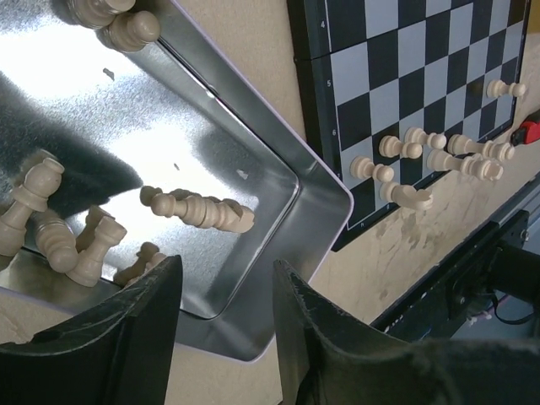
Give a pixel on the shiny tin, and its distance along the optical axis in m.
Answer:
[305,180], 0.245 m

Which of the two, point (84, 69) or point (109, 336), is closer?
point (109, 336)

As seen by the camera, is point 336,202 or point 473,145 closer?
point 336,202

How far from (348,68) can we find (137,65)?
130 millimetres

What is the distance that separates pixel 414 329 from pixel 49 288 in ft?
1.376

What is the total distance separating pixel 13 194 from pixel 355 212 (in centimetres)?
21.9

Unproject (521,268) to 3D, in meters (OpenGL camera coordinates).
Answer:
(0.312, -0.083, -0.471)

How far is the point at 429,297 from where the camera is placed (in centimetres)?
44.5

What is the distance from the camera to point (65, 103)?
0.495ft

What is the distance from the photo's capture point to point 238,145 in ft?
0.697

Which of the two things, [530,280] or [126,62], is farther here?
[530,280]

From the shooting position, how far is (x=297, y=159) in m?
0.220

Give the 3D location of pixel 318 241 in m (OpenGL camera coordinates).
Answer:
(0.029, -0.024, -0.222)

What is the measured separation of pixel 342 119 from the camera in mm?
242

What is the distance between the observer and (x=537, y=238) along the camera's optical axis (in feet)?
2.086

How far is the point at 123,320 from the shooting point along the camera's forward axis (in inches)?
3.12

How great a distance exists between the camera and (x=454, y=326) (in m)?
0.517

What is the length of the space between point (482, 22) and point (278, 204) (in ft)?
0.773
